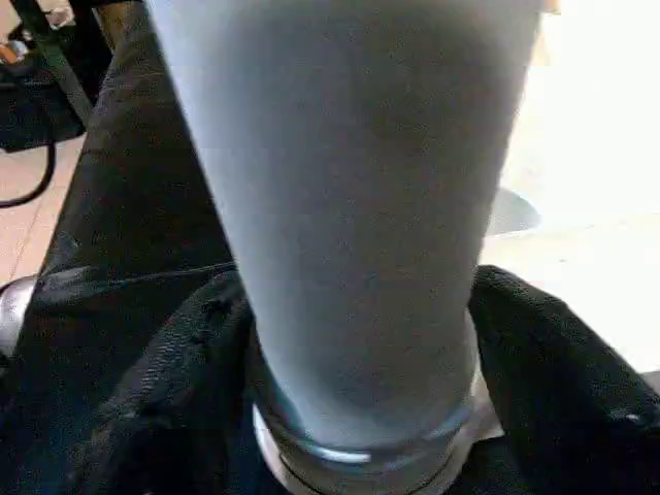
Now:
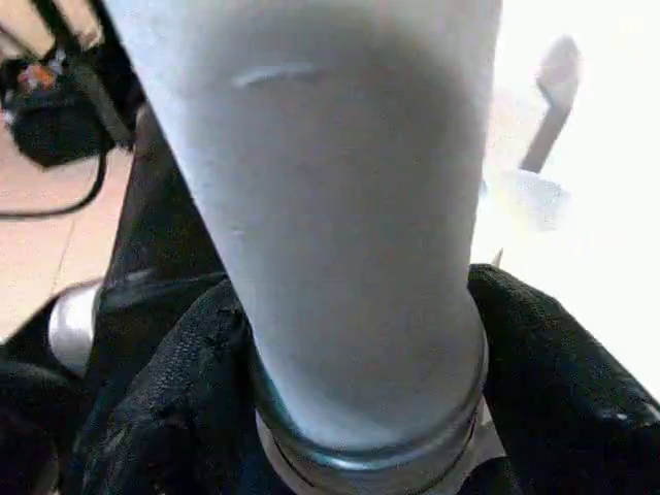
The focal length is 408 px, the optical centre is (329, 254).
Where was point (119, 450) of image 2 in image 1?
on the gripper
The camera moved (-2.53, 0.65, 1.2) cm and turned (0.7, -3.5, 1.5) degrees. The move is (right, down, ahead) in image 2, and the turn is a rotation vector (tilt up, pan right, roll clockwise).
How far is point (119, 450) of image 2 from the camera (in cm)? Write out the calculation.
In image 1: it moves with the camera, so can't triangulate
Depth by eye ≈ 5.9 cm
